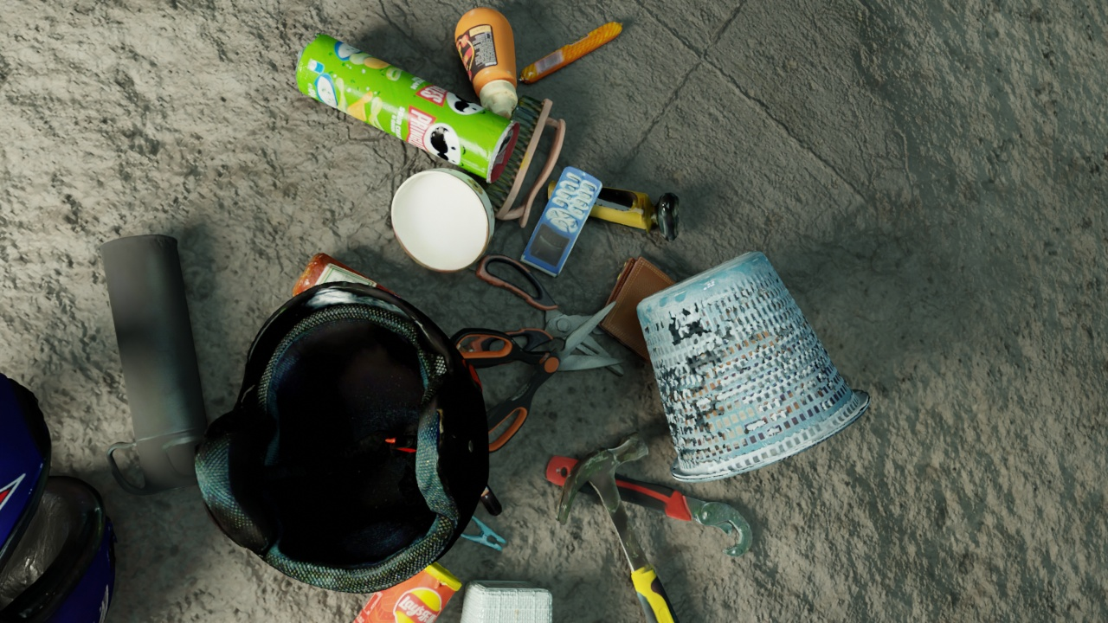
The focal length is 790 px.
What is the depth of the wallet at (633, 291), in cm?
94.6
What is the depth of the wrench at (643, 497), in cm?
92.8
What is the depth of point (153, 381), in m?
0.730
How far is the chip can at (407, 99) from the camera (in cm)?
84.8
